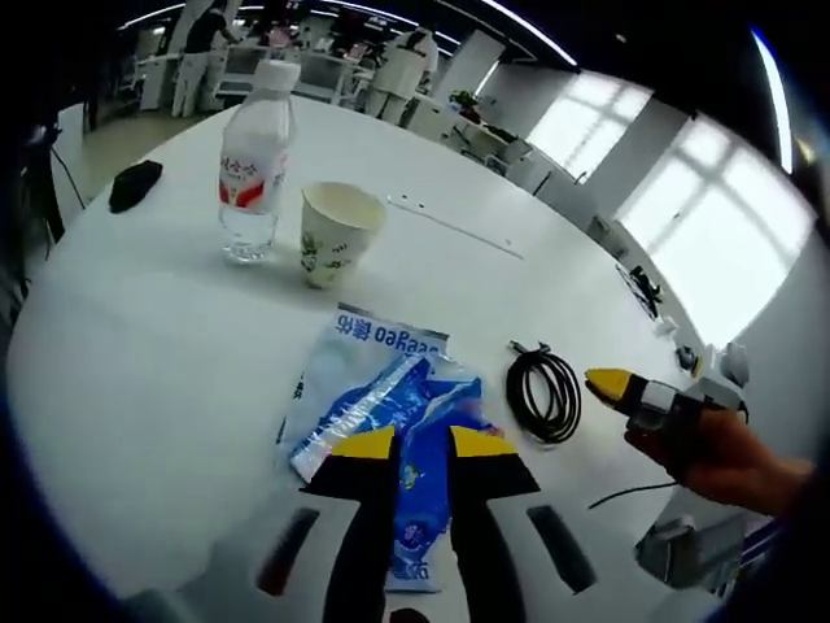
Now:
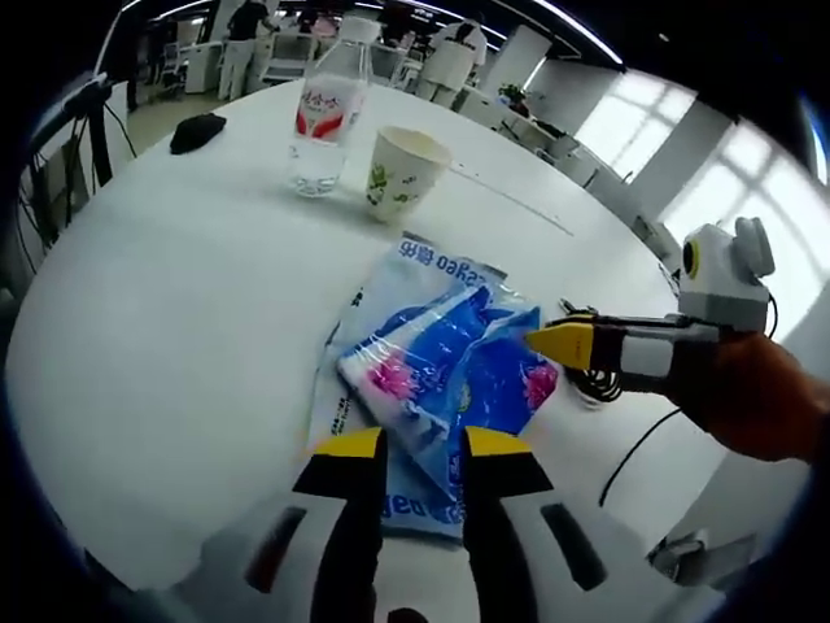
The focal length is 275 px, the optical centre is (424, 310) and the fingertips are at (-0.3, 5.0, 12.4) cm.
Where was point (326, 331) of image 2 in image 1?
[273, 429]
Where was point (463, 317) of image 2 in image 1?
[405, 394]
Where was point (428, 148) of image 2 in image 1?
[358, 212]
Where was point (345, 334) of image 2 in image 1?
[292, 429]
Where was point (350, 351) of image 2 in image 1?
[300, 445]
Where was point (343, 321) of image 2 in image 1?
[288, 416]
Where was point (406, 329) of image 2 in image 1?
[351, 415]
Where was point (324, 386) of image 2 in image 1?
[281, 481]
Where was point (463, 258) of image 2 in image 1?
[402, 326]
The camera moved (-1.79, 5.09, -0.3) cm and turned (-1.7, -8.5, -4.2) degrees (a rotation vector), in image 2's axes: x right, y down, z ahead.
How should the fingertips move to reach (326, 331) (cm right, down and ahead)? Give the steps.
Same point in image 1: (273, 429)
Lens distortion: too large to triangulate
Depth: about 17.0 cm
Right of the camera: about -6.3 cm
Down from the camera: about 1.4 cm
From the fingertips = (right, down, depth) - fingertips = (-6.3, 1.4, 17.0) - (-0.3, 5.0, 12.4) = (-6.0, -3.6, 4.6) cm
Between the fingers? no
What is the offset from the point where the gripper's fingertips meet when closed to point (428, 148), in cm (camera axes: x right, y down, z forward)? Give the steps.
Same point in image 1: (358, 212)
Lens distortion: too large to triangulate
Depth: about 22.6 cm
Right of the camera: about 0.4 cm
Down from the camera: about -15.2 cm
From the fingertips = (right, down, depth) - fingertips = (0.4, -15.2, 22.6) - (-0.3, 5.0, 12.4) = (0.7, -20.2, 10.2) cm
Between the fingers? no
